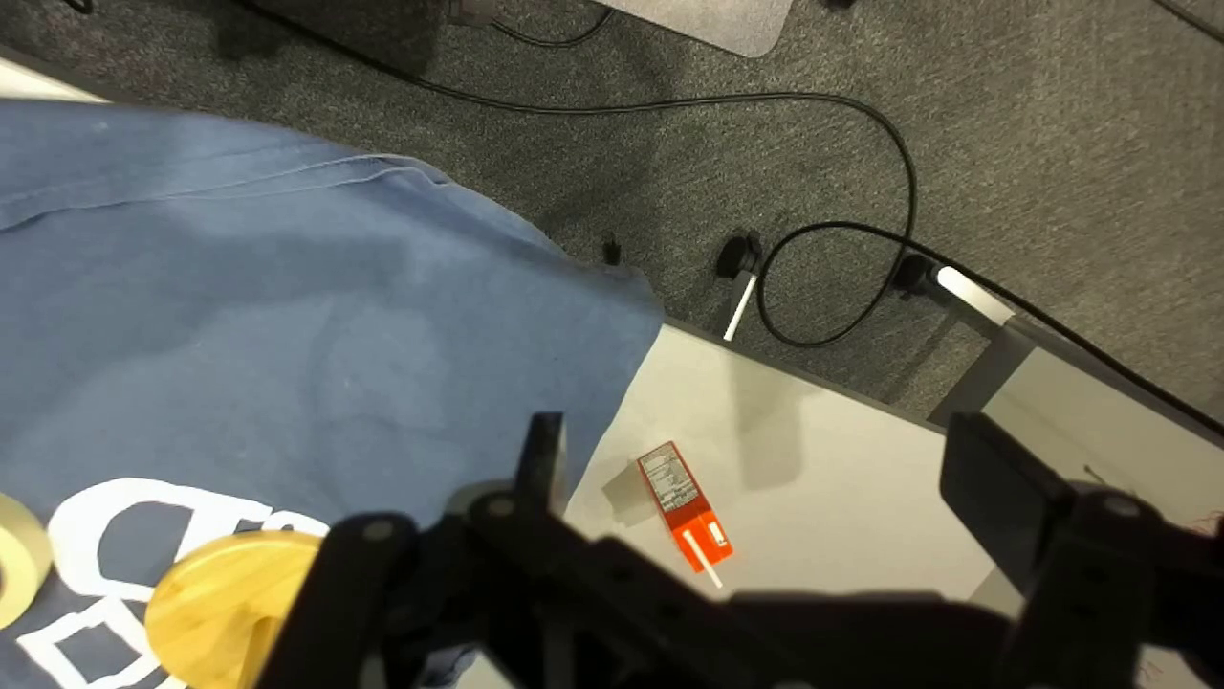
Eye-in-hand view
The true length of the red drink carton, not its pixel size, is 3.8 inches.
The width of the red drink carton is 1.3 inches.
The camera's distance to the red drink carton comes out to 19.0 inches.
